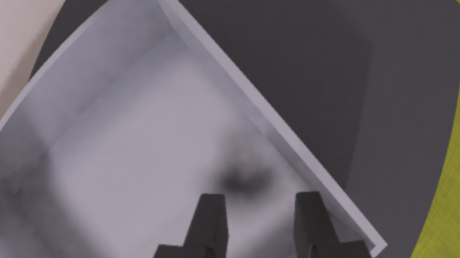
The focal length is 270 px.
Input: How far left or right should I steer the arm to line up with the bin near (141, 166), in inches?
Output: 3.4 in to the left
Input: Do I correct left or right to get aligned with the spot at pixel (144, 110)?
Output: left
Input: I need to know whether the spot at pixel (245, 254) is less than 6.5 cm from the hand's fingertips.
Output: no
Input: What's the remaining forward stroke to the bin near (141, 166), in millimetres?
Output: 80 mm
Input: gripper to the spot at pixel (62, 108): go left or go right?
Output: left
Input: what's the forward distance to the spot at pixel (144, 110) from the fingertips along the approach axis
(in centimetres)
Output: 9.5 cm
